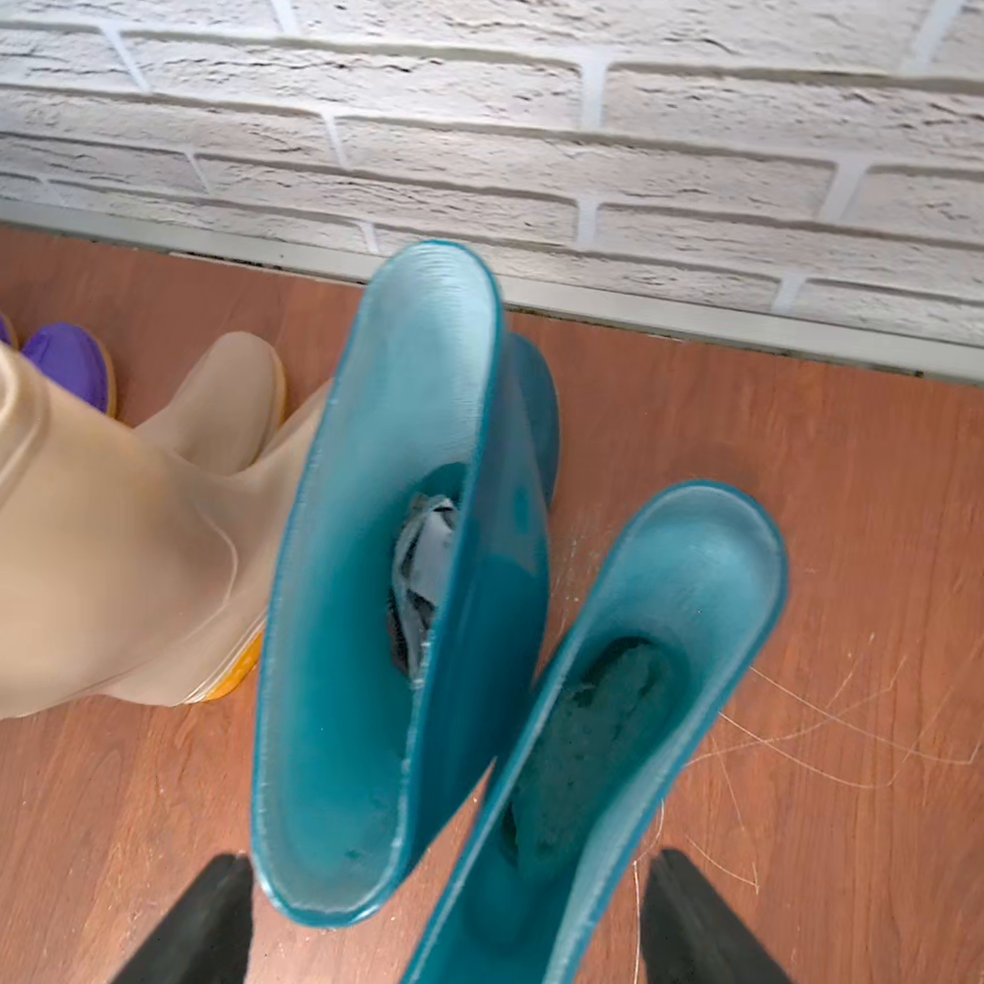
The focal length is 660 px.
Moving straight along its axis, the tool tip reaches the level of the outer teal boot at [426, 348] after 15.1 cm.
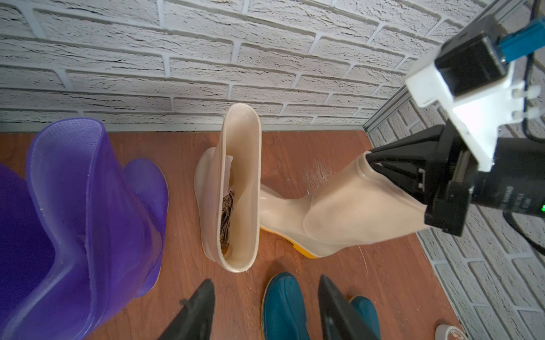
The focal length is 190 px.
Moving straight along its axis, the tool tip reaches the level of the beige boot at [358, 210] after 15.9 cm.
